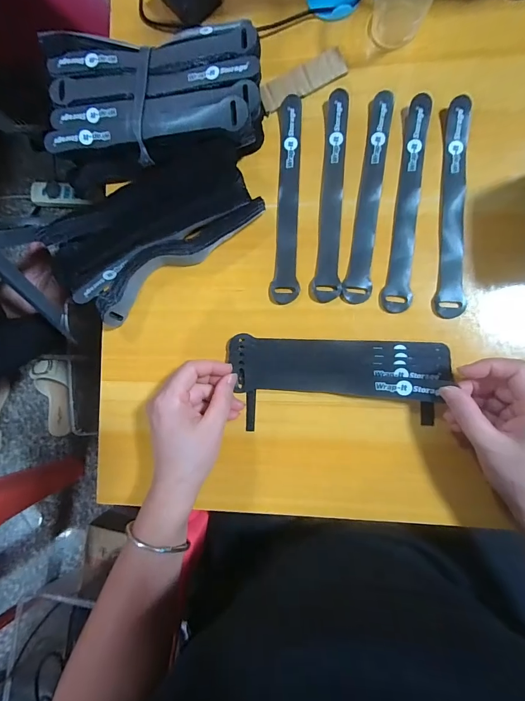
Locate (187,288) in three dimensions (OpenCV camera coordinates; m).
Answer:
(-0.075, -0.062, 0.356)

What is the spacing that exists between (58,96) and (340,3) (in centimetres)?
30.6

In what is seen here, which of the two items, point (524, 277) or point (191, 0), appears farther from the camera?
point (191, 0)

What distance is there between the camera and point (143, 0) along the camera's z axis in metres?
0.405

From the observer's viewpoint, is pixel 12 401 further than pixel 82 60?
Yes

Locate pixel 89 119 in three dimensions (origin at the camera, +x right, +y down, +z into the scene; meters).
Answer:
(-0.173, -0.230, 0.350)

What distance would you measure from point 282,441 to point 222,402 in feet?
0.242

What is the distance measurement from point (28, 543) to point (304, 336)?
1.045 metres

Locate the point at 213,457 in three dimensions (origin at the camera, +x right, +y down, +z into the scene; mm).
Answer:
(-42, 92, 303)

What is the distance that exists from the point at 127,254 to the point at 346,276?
21.7 centimetres

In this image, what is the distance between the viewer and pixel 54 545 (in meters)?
0.943

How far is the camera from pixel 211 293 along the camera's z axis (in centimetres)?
35.1

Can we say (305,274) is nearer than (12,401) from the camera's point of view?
Yes

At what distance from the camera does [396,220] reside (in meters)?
0.339

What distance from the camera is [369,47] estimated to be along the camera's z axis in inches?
14.42

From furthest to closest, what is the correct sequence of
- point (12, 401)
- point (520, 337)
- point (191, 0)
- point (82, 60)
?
1. point (12, 401)
2. point (191, 0)
3. point (82, 60)
4. point (520, 337)

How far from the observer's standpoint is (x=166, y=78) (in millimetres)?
345

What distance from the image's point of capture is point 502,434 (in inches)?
10.35

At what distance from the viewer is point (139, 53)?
34.9cm

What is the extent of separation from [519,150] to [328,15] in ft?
0.791

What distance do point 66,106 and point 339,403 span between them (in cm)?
40.3

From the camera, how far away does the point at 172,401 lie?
29.0cm

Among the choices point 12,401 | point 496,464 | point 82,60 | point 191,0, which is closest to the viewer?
point 496,464
